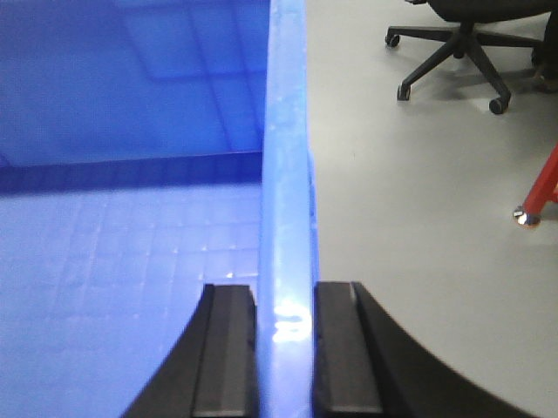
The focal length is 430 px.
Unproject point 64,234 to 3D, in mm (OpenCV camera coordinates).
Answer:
(-164, 30, 334)

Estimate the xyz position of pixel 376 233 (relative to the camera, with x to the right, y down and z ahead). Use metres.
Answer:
(0.316, 0.123, 1.384)

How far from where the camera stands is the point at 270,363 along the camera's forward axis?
98 mm

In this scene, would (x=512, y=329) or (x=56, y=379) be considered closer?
(x=56, y=379)

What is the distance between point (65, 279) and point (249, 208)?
137 mm

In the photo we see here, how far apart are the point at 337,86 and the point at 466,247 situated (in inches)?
35.51

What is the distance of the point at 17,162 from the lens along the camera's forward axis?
38.7cm

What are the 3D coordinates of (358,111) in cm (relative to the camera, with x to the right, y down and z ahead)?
(33.2, -34.9, 176.8)

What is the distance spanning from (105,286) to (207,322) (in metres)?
0.228

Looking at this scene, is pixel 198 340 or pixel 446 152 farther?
pixel 446 152

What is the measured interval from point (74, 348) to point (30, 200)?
0.136 m

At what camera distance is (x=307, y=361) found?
0.097 m

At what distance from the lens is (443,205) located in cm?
142.2

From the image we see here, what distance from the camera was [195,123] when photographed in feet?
1.018

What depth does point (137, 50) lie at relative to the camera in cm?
26.8

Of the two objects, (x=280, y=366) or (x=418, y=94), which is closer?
(x=280, y=366)

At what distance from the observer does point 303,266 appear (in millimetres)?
99

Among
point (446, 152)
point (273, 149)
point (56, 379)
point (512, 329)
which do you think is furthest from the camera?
point (446, 152)

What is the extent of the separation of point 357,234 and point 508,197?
51.0 cm

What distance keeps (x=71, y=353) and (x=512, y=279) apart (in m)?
1.276

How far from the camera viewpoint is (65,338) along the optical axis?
277 millimetres

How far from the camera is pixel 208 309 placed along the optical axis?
0.097m

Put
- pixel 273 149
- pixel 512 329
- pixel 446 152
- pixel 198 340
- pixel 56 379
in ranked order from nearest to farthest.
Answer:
1. pixel 198 340
2. pixel 273 149
3. pixel 56 379
4. pixel 512 329
5. pixel 446 152
